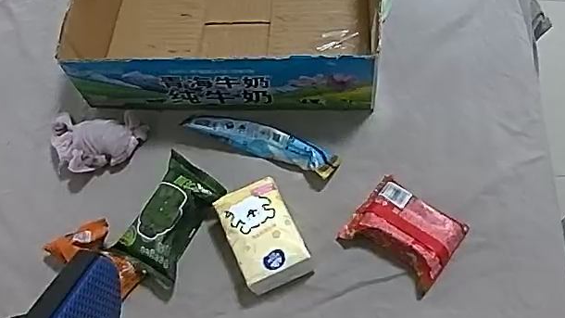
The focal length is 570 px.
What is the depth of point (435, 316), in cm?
49.6
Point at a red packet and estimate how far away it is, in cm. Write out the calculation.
Position in the image: (405, 226)
Edges: (360, 205), (448, 263)
Apparent span = √((448 - 360)² + (263 - 205)²) = 105 px
Real span ≈ 9.9 cm
Distance from the camera = focal length · real span / apparent span = 570 · 9.9 / 105 = 53.7 cm
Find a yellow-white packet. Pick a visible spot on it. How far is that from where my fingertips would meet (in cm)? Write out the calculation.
Where the fingertips would meet: pixel (364, 249), depth ≈ 12.9 cm
Yellow-white packet: pixel (261, 234), depth ≈ 49.4 cm
Ahead = object depth - fingertip depth = 49.4 - 12.9 = 36.5 cm
Right of the fingertips ≈ -8.8 cm
Down from the fingertips ≈ 9.0 cm
Total distance = √(ahead² + right² + down²) = √(36.5² + (-8.8)² + 9.0²) = 38.6 cm
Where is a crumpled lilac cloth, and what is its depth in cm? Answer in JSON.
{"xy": [96, 141], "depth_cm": 54.5}
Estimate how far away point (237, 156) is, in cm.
58.0
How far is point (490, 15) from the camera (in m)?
0.687
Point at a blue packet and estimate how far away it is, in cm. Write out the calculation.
Position in the image: (261, 146)
Edges: (189, 119), (337, 165)
Apparent span = √((337 - 189)² + (165 - 119)²) = 155 px
Real span ≈ 16.3 cm
Distance from the camera = focal length · real span / apparent span = 570 · 16.3 / 155 = 59.9 cm
